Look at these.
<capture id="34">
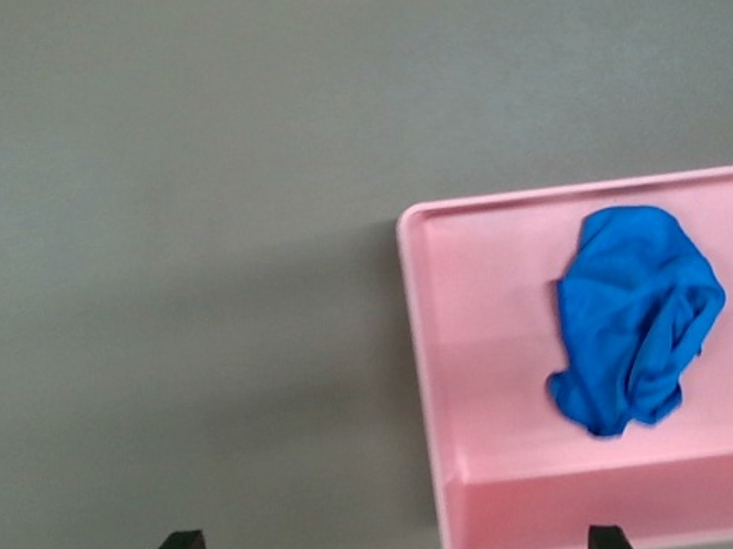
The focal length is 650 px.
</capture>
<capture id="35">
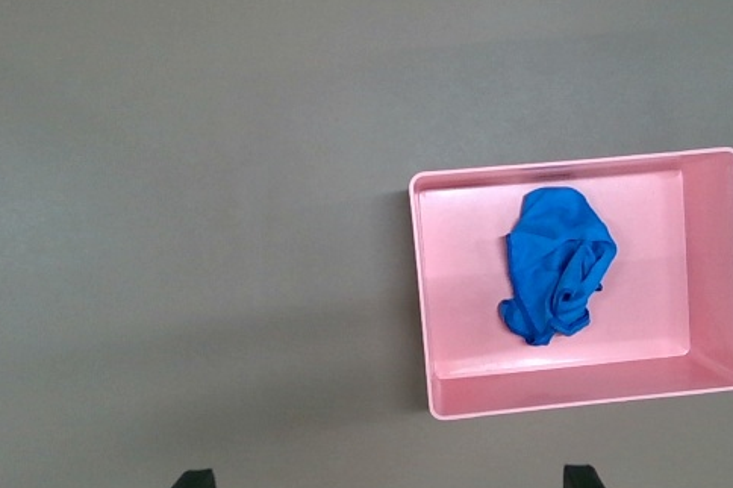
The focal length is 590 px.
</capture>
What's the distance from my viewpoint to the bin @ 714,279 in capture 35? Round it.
62 centimetres.
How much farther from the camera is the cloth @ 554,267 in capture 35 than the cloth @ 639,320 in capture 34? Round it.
17 centimetres.
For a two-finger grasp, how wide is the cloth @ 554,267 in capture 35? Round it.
11 centimetres.
